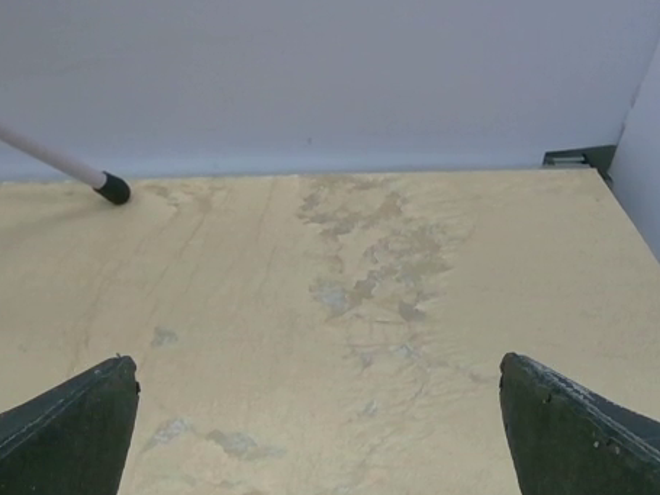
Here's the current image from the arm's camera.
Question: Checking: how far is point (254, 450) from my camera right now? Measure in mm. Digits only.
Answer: 319

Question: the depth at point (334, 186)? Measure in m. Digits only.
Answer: 0.511

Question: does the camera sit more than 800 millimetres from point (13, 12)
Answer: no

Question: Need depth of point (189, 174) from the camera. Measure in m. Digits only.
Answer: 0.535

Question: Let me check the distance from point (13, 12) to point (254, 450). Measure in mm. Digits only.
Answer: 367

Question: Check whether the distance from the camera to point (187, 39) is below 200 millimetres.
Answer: no

